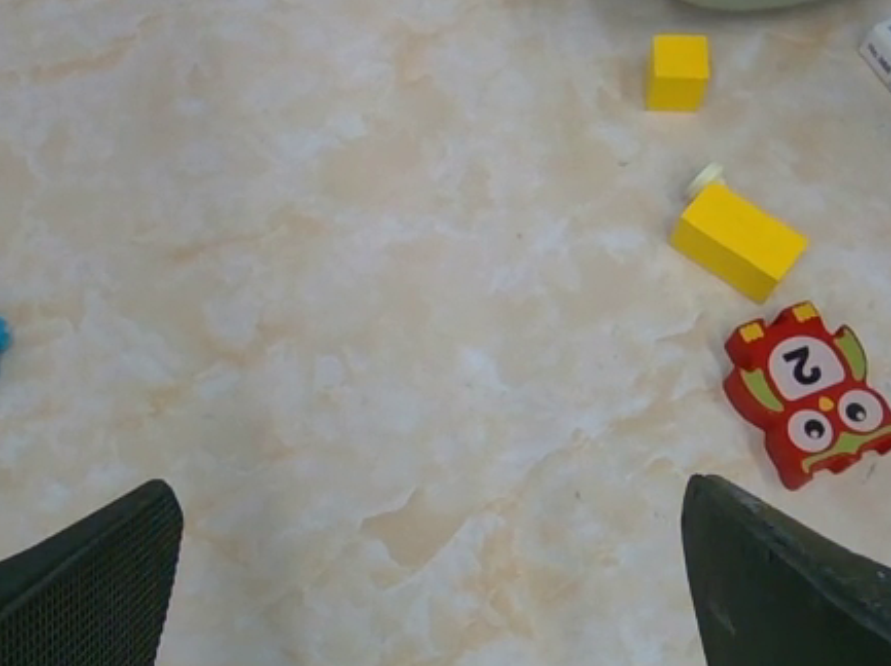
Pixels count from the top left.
1. Tell me how far the end effector's fingertips are from the yellow block at pixel (727, 237). In m, please. A rough figure will do.
0.28
2. So how far away from us is the red owl tile in this picture, in m? A rough figure will do.
0.36
3. How far laterally do the gripper fingers have to travel to be aligned with the red owl tile, in m? A rough figure will do.
0.15 right
